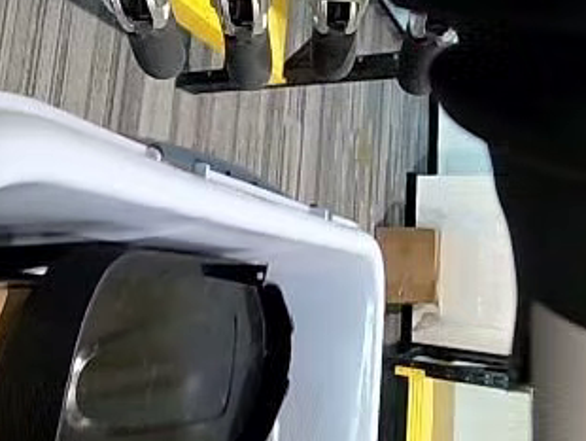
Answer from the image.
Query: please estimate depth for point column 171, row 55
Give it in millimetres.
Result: Point column 171, row 55 sits about 161 millimetres away.
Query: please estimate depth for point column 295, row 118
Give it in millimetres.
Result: Point column 295, row 118 sits about 1205 millimetres away.
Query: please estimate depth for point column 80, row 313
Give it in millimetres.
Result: Point column 80, row 313 sits about 210 millimetres away.
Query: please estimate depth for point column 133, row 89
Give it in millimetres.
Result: Point column 133, row 89 sits about 789 millimetres away.
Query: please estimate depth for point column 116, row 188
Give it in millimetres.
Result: Point column 116, row 188 sits about 173 millimetres away.
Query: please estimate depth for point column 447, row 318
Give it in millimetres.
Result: Point column 447, row 318 sits about 1642 millimetres away.
